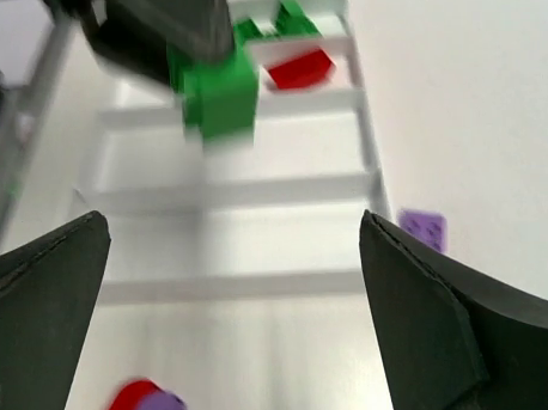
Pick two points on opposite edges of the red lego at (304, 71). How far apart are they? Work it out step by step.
Physical size ≈ 6.3 cm
Edge pixels: (274, 83), (331, 61)
Size in pixels = sqrt((331 - 274)^2 + (83 - 61)^2) = 61 px
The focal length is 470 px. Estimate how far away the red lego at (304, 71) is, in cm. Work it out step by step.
Distance = focal length * physical size / size in pixels = 470 * 6.3 / 61 = 48.5 cm
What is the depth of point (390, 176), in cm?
41.6
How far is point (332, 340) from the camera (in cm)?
34.1
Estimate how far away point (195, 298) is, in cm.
36.7
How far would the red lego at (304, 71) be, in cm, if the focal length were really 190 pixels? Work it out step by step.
Distance = focal length * physical size / size in pixels = 190 * 6.3 / 61 = 19.6 cm
